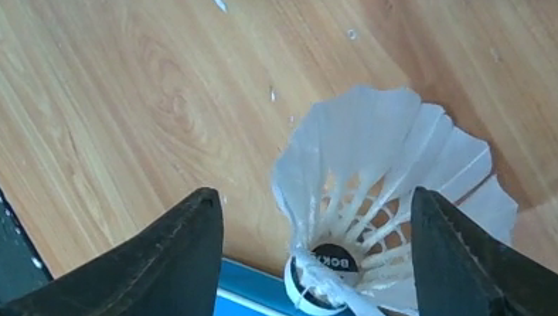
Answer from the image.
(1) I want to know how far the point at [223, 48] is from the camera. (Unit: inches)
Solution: about 8.7 inches
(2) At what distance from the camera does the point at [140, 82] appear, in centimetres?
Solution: about 25.3 centimetres
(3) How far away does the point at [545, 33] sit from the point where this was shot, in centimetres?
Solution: about 15.2 centimetres
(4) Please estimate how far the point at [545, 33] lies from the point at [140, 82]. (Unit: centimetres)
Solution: about 16.1 centimetres
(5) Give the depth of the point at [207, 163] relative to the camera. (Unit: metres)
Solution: about 0.246 metres
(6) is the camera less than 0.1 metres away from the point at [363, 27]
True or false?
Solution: false
